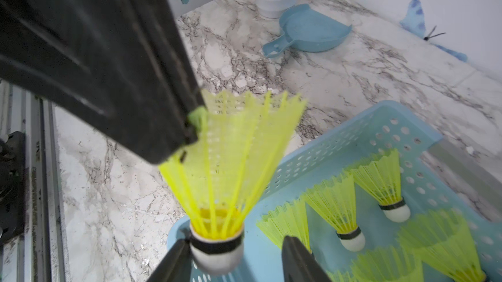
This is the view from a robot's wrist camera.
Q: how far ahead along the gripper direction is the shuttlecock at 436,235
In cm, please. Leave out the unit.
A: 8.6
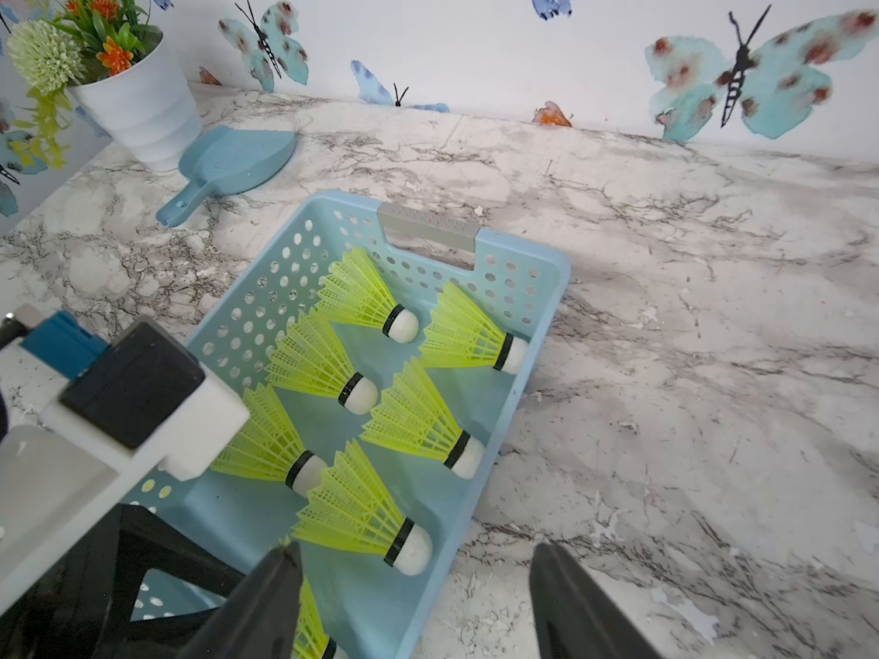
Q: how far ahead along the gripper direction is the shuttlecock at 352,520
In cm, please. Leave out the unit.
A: 11.5
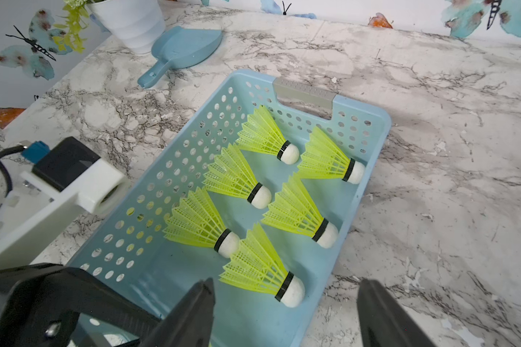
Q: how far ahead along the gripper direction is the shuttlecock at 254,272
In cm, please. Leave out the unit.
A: 11.3
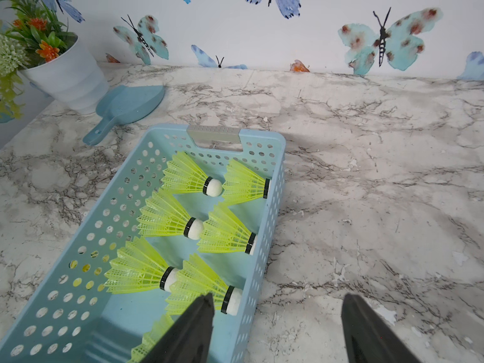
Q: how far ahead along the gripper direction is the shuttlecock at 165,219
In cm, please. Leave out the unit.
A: 16.4
